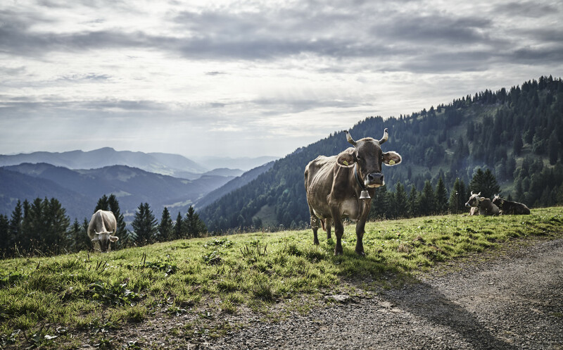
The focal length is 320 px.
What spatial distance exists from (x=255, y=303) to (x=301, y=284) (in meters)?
1.61

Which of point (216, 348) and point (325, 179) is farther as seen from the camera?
point (325, 179)

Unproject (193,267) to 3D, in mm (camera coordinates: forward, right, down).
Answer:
(9266, -2576, 2732)

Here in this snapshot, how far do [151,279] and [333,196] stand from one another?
616cm

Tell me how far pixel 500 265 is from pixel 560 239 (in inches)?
249

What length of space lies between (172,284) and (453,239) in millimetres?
11639

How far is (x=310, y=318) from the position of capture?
6680 millimetres

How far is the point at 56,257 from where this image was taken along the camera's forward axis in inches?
573

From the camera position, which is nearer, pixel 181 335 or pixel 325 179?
pixel 181 335

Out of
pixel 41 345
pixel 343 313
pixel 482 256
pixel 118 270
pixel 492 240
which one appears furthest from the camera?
pixel 492 240

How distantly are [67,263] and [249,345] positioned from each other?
654 cm

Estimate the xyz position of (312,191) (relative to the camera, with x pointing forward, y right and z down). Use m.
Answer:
(12.65, 1.26, 0.65)

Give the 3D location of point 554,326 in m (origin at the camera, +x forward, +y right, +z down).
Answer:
(6.04, 5.24, 2.90)

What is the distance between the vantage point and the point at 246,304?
7203 mm

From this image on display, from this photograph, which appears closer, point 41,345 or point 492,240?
point 41,345

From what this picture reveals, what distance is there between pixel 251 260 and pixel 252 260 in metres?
0.05

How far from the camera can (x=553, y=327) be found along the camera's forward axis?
5.99 m

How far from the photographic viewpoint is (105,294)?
7.13 metres

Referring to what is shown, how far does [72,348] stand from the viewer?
5266 mm

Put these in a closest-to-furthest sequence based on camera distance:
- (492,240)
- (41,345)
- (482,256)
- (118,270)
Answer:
1. (41,345)
2. (118,270)
3. (482,256)
4. (492,240)

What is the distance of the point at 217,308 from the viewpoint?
695cm

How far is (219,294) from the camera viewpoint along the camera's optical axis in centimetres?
764

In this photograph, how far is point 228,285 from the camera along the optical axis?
26.3ft
